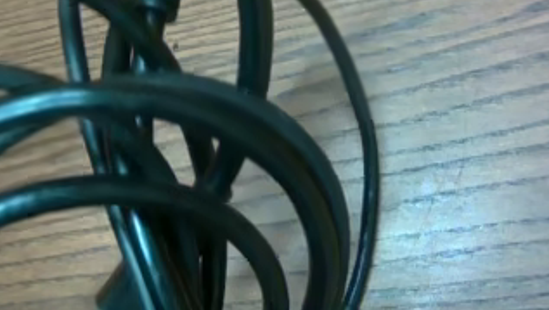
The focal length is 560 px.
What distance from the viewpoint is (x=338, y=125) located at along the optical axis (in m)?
0.21

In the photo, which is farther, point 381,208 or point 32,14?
point 32,14

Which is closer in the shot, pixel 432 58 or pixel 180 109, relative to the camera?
pixel 180 109

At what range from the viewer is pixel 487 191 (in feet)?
0.65

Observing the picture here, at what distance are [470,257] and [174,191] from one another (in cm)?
13.6

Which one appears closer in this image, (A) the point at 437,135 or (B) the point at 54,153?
(A) the point at 437,135

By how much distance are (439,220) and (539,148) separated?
4.0cm

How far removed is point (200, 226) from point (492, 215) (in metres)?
0.13

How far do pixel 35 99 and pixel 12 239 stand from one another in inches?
7.21

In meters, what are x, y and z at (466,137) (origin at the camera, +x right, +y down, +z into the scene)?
(0.065, -0.006, 0.204)

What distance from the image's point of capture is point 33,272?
227 mm

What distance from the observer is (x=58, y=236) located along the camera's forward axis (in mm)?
229

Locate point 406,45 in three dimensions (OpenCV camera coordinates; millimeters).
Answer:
(48, -40, 217)

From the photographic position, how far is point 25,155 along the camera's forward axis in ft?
0.80

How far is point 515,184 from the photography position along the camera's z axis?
0.20 m

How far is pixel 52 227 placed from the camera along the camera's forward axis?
23.0 centimetres

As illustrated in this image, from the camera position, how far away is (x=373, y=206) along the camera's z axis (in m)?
0.20

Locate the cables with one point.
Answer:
(158, 118)
